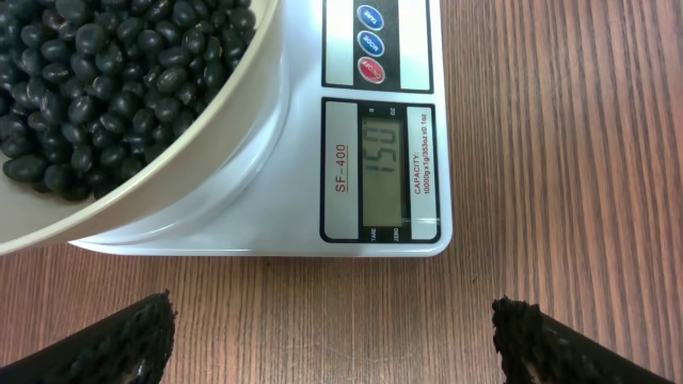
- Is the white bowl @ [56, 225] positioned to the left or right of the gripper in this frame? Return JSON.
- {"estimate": "left"}
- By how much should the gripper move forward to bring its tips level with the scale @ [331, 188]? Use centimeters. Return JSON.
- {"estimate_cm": 7.1}
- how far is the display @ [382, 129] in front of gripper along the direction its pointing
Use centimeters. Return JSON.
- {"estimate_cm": 9.0}
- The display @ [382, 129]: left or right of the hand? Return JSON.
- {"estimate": "right"}
